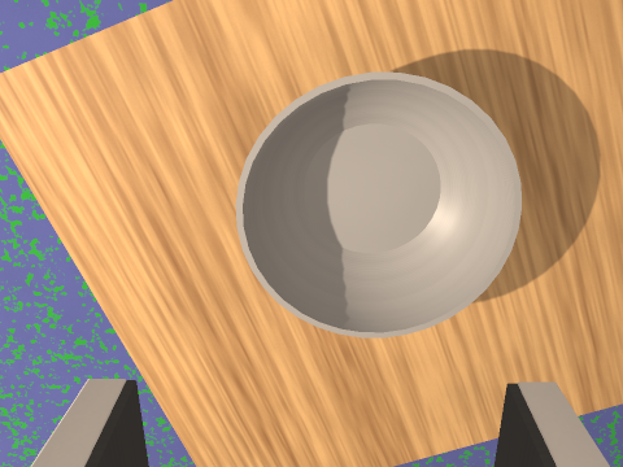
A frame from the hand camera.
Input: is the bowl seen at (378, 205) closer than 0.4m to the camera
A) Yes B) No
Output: A) Yes
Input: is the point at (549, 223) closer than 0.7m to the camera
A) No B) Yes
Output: B) Yes
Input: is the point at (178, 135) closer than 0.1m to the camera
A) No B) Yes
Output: A) No
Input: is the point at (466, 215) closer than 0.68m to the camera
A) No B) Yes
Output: B) Yes
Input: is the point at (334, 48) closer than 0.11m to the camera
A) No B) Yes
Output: A) No
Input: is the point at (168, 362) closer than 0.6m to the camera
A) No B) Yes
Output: B) Yes
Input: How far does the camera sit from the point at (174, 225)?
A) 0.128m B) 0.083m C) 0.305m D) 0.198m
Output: C) 0.305m
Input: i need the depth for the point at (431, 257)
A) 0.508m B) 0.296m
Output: B) 0.296m
